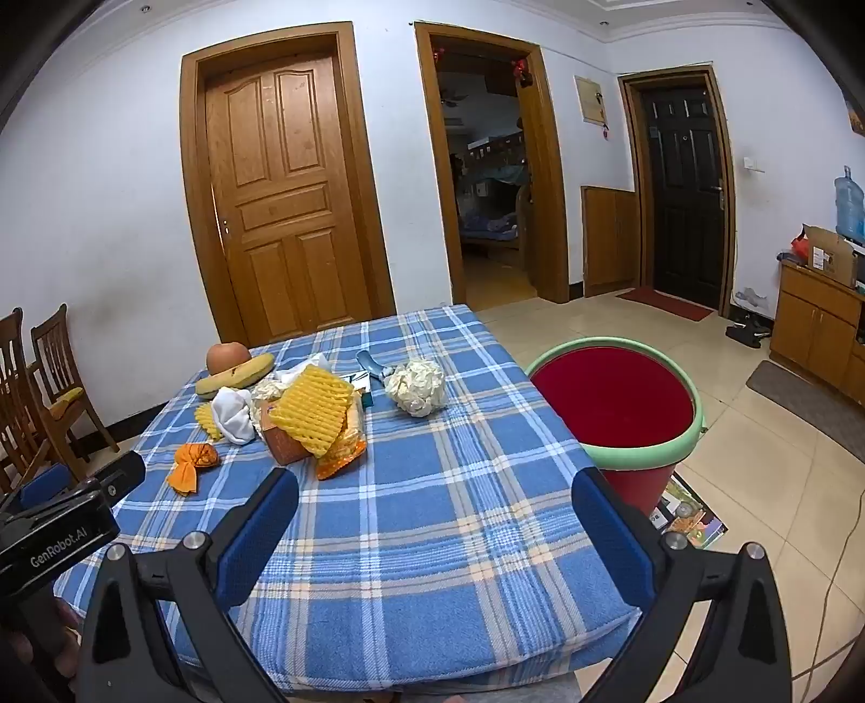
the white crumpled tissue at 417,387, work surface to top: 4.7cm
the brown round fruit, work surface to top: 5.7cm
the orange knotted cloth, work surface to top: 2.4cm
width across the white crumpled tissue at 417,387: 5.3cm
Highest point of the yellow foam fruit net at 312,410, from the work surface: 6.3cm
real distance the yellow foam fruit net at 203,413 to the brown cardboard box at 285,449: 17.9cm
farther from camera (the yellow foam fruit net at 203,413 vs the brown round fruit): The brown round fruit
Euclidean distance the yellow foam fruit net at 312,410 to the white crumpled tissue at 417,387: 9.5cm
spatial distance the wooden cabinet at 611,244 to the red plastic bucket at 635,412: 243.7cm
